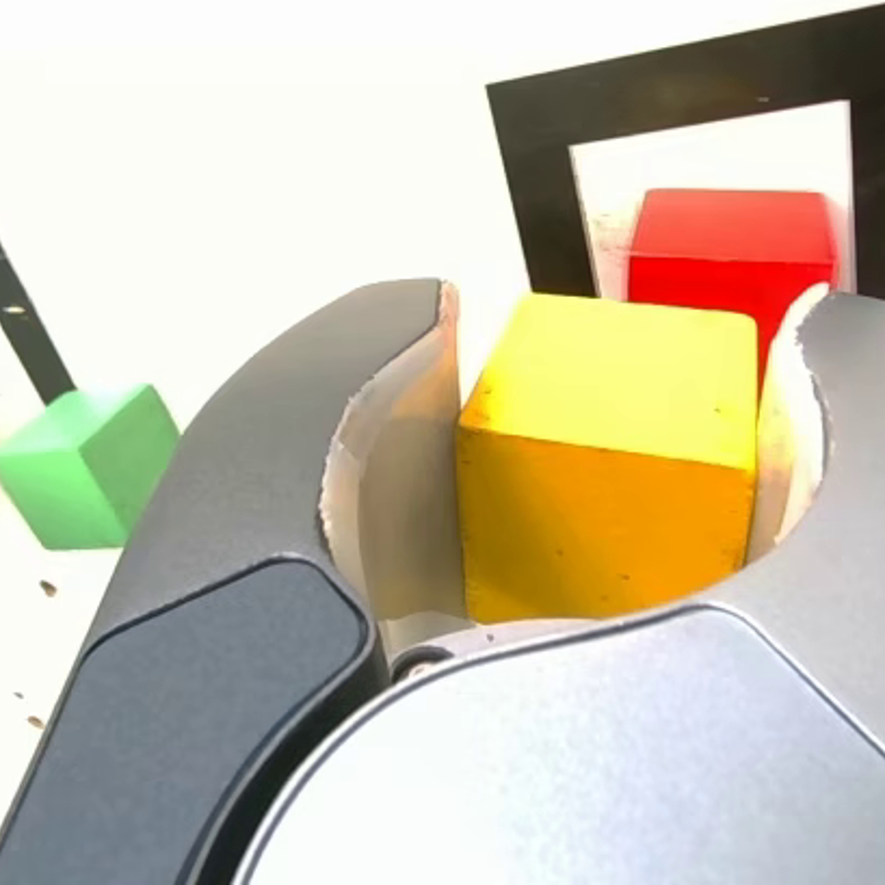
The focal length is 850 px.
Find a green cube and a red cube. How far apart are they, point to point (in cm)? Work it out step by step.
Green cube: pixel (83, 468), depth ≈ 25.5 cm
Red cube: pixel (712, 247), depth ≈ 17.2 cm
Difference across the image ≈ 17.4 cm
Depth difference = 25.5 − 17.2 = 8.3 cm
Total distance = √(difference across the image² + depth difference²) = √(17.4² + 8.3²) = 19.3 cm
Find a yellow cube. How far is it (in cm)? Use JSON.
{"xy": [570, 511], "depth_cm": 10.8}
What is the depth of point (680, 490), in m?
0.102
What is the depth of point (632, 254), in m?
0.172
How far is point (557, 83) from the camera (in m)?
0.197
